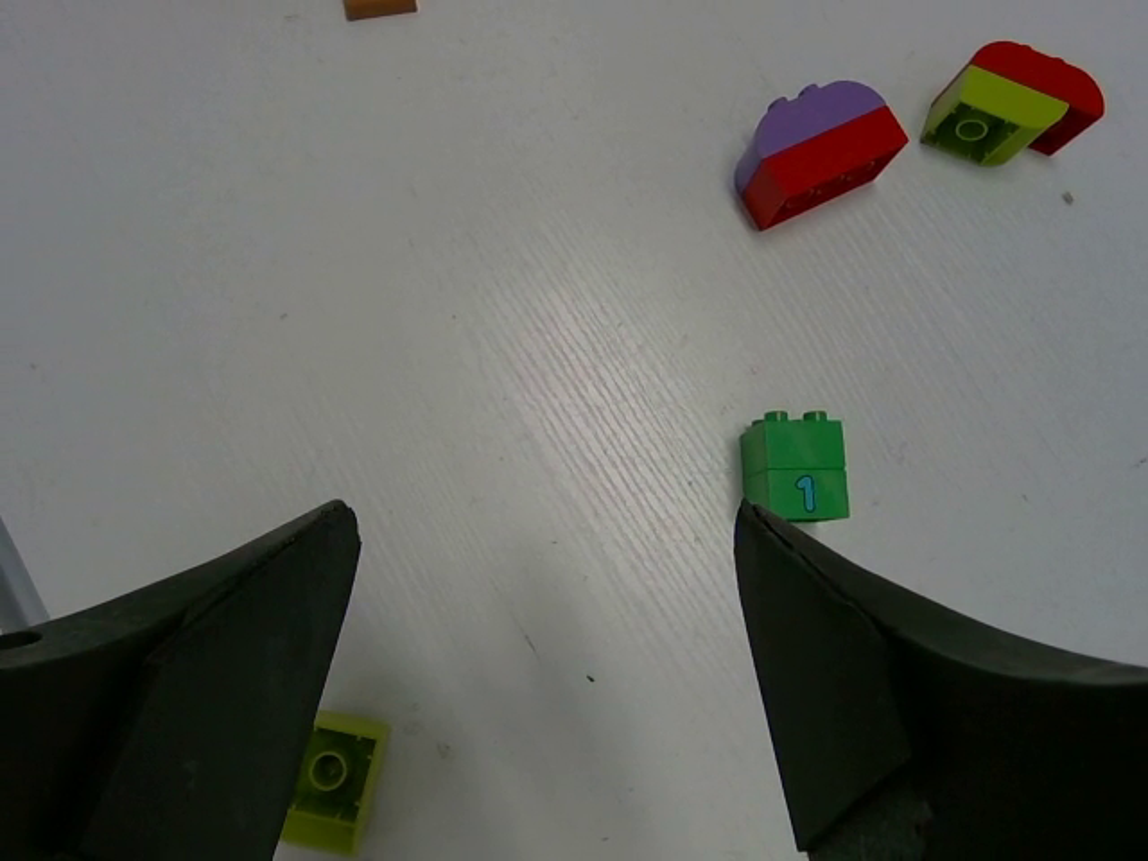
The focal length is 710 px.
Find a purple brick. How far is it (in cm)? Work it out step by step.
Position in the image: (818, 108)
Opposite edges: (782, 99), (806, 139)
Span in the image = sqrt((806 - 782)**2 + (139 - 99)**2) = 47 px
Real span ~ 2.1 cm
Distance from the camera = focal length * real span / span in the image = 710 * 2.1 / 47 = 31.7 cm
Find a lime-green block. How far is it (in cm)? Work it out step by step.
Position in the image: (987, 117)
Opposite edges: (936, 98), (1036, 139)
Span in the image = sqrt((1036 - 936)**2 + (139 - 98)**2) = 108 px
Real span ~ 4.7 cm
Distance from the camera = focal length * real span / span in the image = 710 * 4.7 / 108 = 30.9 cm
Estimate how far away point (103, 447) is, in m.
0.285
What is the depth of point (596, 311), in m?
0.308
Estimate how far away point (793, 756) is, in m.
0.111
